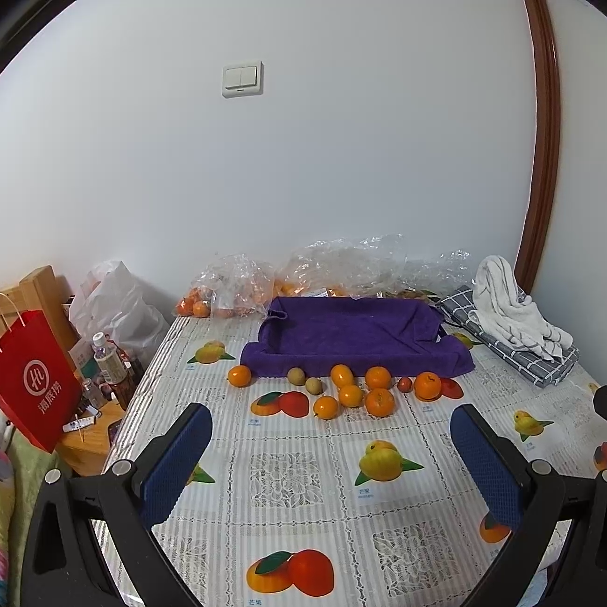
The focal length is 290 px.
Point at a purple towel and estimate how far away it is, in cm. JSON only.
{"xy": [311, 334], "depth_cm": 54.9}
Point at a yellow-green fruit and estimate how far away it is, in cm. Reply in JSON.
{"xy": [381, 464], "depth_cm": 31.3}
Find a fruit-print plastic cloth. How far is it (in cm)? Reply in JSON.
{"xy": [363, 506], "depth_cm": 26.4}
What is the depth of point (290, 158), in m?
0.551
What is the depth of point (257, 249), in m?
0.656
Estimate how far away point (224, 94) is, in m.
0.442
